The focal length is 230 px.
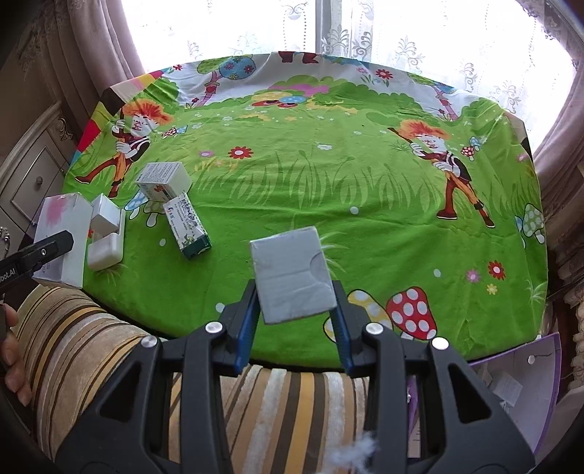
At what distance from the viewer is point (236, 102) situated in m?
0.432

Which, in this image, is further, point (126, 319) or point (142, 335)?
point (126, 319)

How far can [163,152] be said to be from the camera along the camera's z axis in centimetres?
34.0

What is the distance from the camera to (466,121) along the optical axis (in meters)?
0.337

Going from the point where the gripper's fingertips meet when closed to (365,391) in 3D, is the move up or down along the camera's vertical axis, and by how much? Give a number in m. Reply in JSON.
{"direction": "down", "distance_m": 0.088}

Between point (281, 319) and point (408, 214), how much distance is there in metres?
0.222

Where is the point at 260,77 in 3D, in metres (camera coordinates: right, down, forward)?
(-0.089, -0.384, 0.480)

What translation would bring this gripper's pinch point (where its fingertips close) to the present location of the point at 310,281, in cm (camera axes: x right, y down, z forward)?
(0.5, -1.2, -3.2)

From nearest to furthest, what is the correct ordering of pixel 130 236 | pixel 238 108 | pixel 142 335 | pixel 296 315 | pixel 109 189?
pixel 296 315
pixel 142 335
pixel 130 236
pixel 109 189
pixel 238 108

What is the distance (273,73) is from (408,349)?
608mm

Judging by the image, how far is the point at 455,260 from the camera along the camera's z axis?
214 millimetres

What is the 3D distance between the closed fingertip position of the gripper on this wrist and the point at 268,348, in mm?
90

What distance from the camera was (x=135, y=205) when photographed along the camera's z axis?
0.271m

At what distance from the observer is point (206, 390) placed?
4.7cm

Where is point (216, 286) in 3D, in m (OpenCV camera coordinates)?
(-0.079, 0.060, 0.210)

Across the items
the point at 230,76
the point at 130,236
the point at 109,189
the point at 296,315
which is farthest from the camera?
the point at 230,76

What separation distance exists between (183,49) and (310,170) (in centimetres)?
64.2

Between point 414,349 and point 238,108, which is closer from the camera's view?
point 414,349

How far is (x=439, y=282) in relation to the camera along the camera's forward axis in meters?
0.202

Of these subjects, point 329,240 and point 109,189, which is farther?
point 109,189

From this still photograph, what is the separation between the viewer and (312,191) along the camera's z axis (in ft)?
0.895

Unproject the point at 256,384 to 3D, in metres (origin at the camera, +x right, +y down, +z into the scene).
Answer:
(-0.028, 0.111, 0.128)

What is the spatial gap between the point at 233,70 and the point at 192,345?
0.627 metres

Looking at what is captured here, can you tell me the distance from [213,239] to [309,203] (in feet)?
0.388

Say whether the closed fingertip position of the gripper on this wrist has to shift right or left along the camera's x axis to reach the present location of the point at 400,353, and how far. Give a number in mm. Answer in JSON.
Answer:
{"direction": "right", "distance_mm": 34}

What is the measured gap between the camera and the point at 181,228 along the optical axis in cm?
21.8

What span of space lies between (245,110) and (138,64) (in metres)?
0.481
